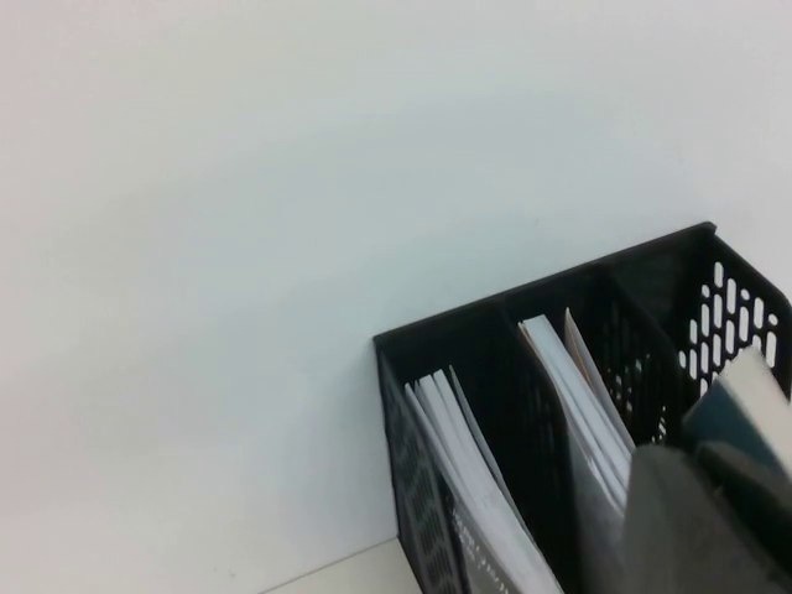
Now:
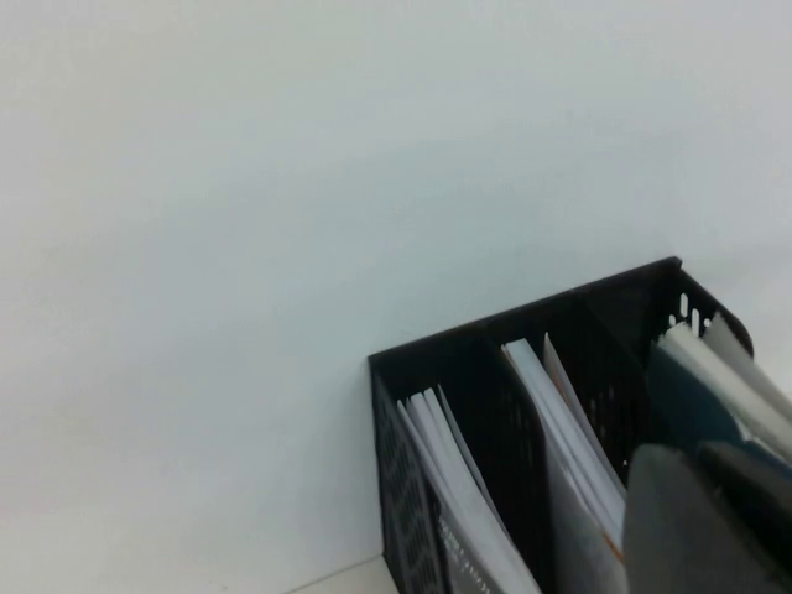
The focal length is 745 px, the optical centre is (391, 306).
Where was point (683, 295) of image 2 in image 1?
[718, 263]
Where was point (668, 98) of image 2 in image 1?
[703, 44]
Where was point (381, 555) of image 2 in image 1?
[396, 537]
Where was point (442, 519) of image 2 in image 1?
[455, 512]
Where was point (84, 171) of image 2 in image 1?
[45, 143]
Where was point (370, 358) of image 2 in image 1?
[375, 338]
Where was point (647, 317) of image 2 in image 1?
[678, 287]
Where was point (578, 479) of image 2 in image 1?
[603, 470]
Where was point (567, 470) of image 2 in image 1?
[590, 459]
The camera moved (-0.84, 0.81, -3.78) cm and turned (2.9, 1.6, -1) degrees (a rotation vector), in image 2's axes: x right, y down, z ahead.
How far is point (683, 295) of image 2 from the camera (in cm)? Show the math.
Same point in image 1: (718, 263)
Lens distortion: small
With the camera's turn undone = (718, 263) rotated by (-2.9, -1.6, 1) degrees = (693, 306)
Shift in y = 306 - 295 = 11 px
Pixels from centre = 306 - 306 = 0 px
Depth = (focal length · move down - pixels from centre · move ahead) / shift = (745 · 0.81 - 0 · (-3.78)) / 11 = (603.45 - 0) / 11 = 603.45 / 11 = 54.9 cm
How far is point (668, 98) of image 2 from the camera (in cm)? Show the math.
Same point in image 1: (703, 44)
Lens distortion: small
With the camera's turn undone = (703, 44) rotated by (-2.9, -1.6, 1) degrees = (678, 93)
Shift in x = 678 - 668 = 10 px
Pixels from centre = 678 - 391 = 287 px
Depth = (focal length · move right - pixels from centre · move ahead) / shift = (745 · (-0.84) - 287 · (-3.78)) / 10 = (-625.8 - (-1084.86)) / 10 = 459.06 / 10 = 45.9 cm
